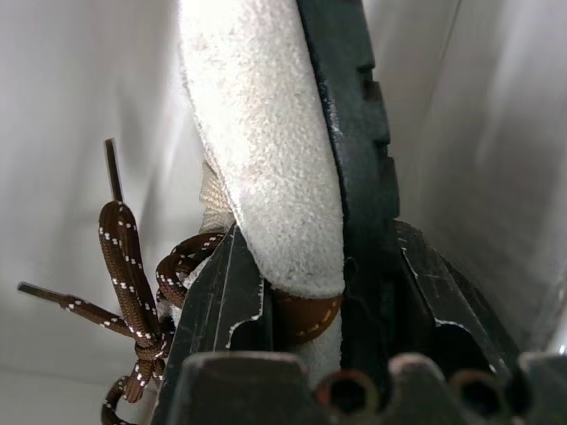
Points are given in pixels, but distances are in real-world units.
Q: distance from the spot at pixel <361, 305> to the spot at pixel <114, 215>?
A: 102 mm
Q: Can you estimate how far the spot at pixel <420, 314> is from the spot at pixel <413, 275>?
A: 8 mm
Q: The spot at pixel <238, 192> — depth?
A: 64 mm
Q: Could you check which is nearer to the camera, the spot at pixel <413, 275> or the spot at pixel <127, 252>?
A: The spot at pixel <413, 275>
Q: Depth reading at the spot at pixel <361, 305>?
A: 69 mm
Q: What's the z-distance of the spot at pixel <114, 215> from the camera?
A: 139 mm
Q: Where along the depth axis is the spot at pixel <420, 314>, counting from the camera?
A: 64 mm
